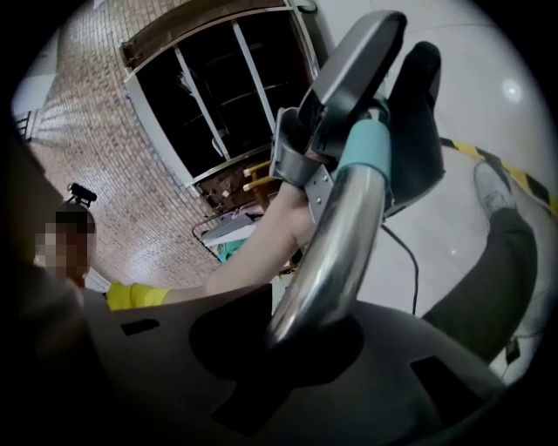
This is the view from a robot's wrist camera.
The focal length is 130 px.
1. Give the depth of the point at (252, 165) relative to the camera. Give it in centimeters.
69.0 cm.
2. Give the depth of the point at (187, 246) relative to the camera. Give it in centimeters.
152.9 cm.
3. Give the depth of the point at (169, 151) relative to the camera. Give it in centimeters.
51.5 cm.
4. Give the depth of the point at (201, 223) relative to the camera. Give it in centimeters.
115.3 cm.
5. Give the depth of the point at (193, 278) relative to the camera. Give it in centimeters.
197.8 cm.
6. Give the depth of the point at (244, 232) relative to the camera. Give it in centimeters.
98.3 cm.
